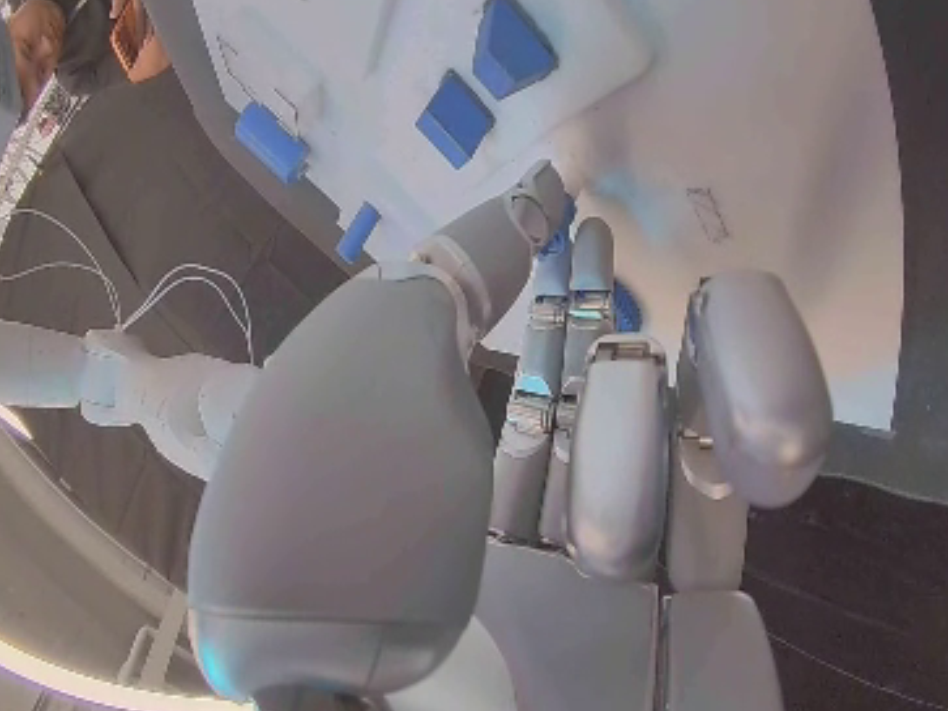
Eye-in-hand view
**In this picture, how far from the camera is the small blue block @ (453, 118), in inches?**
Its depth is about 4 inches.

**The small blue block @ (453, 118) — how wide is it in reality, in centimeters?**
Something like 2 centimeters.

